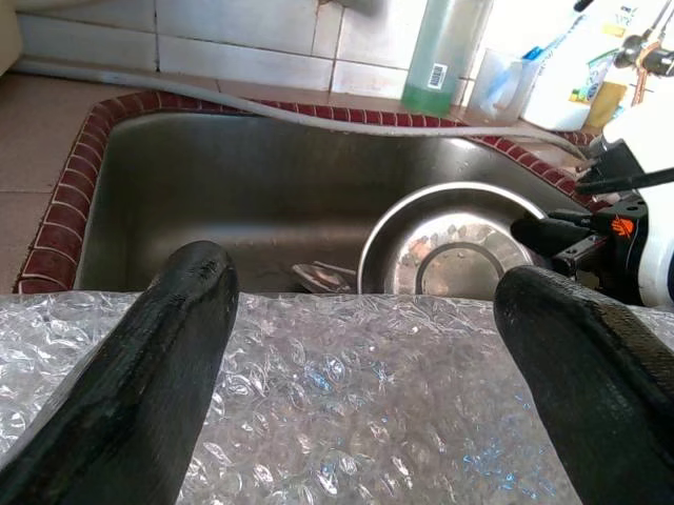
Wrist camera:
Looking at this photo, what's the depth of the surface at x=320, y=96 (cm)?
49.0 cm.

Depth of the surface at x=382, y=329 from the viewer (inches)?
5.2 in.

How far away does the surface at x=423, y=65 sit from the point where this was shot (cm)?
48.6 cm.

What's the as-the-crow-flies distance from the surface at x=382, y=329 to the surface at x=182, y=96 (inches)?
13.6 in.

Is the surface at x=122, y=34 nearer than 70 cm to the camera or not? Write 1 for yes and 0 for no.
1

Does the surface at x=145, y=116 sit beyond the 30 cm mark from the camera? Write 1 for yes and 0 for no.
1

